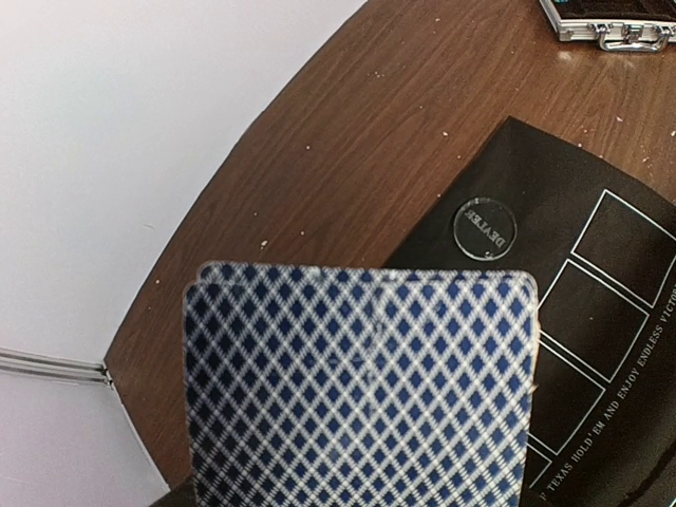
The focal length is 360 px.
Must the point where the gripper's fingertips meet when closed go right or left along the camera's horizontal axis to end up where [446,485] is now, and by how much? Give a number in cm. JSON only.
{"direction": "right", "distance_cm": 1.7}

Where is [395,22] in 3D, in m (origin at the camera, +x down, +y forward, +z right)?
(-0.377, 0.465, 0.074)

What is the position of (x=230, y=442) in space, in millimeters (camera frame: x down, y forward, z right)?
(33, 58, -22)

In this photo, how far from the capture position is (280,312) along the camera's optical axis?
0.199 ft

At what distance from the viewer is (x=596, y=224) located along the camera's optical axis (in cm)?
27.2

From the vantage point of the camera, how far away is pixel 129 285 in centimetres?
51.3

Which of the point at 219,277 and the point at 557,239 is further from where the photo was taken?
the point at 557,239

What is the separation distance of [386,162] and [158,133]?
1.044ft

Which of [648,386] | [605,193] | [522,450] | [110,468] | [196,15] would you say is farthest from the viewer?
[110,468]

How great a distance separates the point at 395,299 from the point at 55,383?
67.3 cm

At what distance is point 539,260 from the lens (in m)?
0.291

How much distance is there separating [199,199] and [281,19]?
0.309m

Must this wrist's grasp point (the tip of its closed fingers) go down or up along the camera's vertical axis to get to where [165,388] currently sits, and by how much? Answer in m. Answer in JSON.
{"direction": "down", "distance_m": 0.122}

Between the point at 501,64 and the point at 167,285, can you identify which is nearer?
the point at 501,64

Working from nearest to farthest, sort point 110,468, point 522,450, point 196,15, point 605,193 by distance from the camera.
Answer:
point 522,450
point 605,193
point 196,15
point 110,468

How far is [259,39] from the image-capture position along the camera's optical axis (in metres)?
0.448

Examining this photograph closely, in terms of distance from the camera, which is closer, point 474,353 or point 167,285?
point 474,353

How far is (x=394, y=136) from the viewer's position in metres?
0.399

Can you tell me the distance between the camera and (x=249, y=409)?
59 mm

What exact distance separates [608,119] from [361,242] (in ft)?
1.031

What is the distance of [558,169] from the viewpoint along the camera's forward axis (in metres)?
0.298

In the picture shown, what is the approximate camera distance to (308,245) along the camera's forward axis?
0.402 meters

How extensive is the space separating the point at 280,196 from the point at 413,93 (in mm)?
215

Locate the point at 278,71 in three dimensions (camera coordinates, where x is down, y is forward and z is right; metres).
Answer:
(-0.303, 0.497, -0.110)

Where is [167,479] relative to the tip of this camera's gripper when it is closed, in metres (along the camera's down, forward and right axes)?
(0.249, 0.298, -0.254)

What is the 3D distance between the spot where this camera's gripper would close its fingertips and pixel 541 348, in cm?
24.3

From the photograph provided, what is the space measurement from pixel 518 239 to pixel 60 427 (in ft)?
2.192
